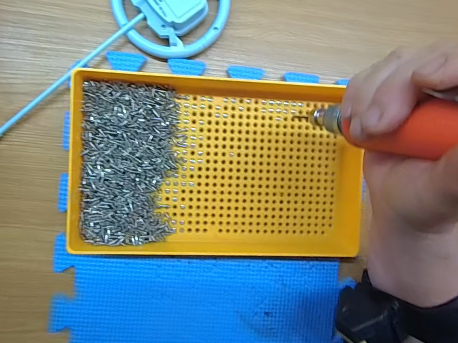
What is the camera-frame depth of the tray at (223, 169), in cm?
27.3
